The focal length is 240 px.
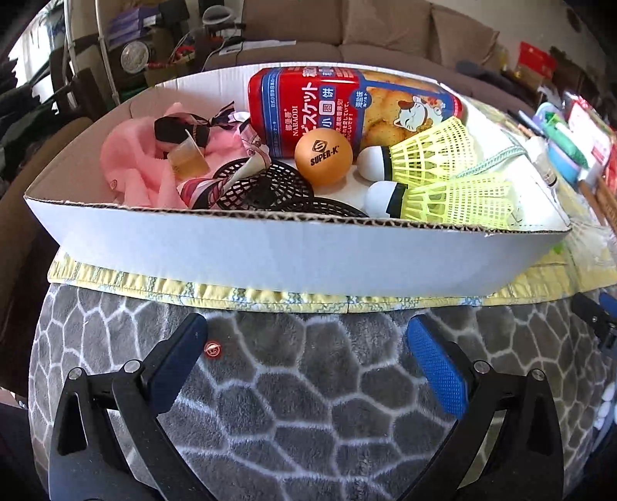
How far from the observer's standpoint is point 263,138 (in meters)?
0.161

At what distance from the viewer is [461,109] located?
12.8cm

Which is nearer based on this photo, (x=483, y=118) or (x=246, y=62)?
(x=483, y=118)

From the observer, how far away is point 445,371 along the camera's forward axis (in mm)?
67

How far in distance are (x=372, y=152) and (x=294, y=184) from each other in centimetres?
5.8

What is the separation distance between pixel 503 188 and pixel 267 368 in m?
0.142

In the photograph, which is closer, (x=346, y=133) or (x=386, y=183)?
(x=386, y=183)

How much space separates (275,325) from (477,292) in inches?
4.32

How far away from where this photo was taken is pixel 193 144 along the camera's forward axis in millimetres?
153

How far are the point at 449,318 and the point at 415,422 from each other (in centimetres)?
6.0

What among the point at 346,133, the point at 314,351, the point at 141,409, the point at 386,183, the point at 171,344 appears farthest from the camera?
the point at 346,133

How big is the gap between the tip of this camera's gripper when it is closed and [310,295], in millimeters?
18

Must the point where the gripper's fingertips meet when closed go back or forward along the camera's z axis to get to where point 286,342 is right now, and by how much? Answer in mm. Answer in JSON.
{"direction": "back", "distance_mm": 25}

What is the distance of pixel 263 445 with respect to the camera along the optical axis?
7.5 centimetres

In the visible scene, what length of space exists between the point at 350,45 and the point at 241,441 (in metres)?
1.406

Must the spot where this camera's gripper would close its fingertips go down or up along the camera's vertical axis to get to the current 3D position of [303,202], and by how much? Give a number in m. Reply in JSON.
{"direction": "up", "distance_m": 0.063}

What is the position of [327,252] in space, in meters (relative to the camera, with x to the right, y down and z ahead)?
(0.005, 0.001, 0.064)

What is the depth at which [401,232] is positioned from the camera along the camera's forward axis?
52 millimetres

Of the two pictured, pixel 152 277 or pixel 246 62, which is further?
pixel 246 62

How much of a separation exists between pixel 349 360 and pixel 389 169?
119 mm

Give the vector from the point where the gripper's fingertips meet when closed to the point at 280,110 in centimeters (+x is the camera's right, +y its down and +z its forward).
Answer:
(-1.8, -12.9, 1.2)

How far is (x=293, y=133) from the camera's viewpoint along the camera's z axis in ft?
0.513

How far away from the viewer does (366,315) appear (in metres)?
0.114

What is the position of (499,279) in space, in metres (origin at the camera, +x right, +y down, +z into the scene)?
(0.093, 0.015, 0.086)

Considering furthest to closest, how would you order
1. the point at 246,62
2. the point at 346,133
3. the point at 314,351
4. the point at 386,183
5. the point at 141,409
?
the point at 246,62 > the point at 346,133 > the point at 386,183 > the point at 314,351 > the point at 141,409

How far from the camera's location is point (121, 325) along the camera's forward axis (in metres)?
0.103

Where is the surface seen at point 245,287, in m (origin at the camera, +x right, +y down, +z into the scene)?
(-0.030, 0.019, 0.113)
